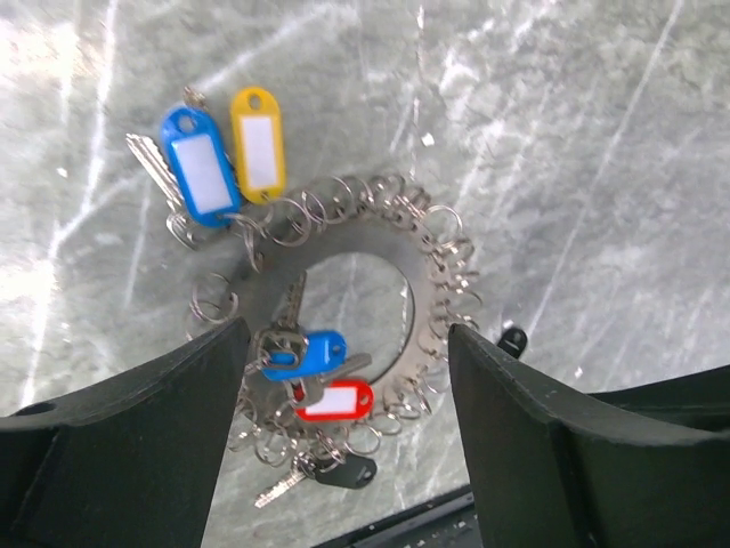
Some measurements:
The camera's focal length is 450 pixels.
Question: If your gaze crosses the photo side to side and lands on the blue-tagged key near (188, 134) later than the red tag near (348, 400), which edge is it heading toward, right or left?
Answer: left

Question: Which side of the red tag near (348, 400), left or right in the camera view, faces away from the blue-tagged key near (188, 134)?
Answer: right

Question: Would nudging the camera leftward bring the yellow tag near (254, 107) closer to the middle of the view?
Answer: yes

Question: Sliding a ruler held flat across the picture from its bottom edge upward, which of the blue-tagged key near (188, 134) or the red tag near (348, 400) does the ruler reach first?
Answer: the red tag

